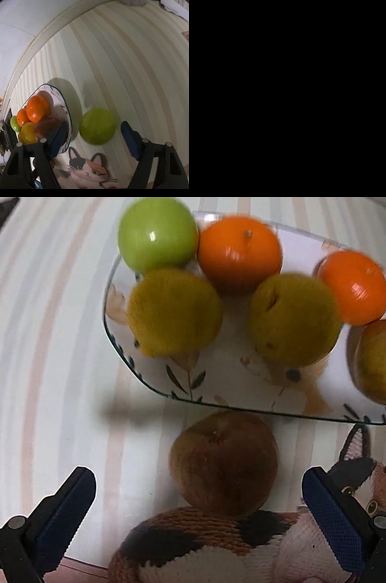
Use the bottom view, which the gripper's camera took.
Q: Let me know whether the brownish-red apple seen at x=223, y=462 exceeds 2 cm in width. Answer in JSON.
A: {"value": true}
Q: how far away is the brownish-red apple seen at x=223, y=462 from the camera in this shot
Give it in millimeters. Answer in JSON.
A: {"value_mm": 121}
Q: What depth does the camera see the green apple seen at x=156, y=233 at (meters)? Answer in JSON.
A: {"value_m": 0.130}
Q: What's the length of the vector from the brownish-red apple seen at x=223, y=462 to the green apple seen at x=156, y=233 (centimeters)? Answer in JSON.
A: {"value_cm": 13.9}
